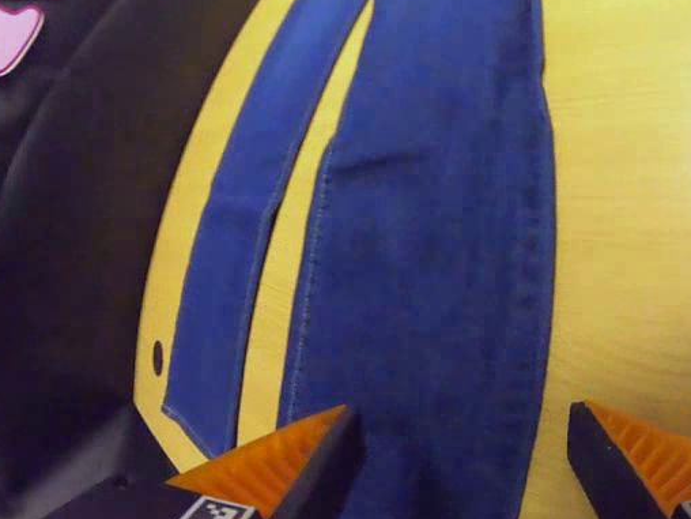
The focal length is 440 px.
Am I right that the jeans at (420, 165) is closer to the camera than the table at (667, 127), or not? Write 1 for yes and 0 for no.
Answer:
0
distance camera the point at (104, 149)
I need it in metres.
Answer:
That's 0.573 metres.
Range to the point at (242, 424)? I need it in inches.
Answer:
13.9 inches or so.
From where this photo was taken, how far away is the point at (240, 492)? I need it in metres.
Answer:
0.098 metres or so.
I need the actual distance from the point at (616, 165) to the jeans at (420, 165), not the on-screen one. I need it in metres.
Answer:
About 0.111 metres.
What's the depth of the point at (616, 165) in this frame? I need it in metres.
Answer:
I'd say 0.164 metres.
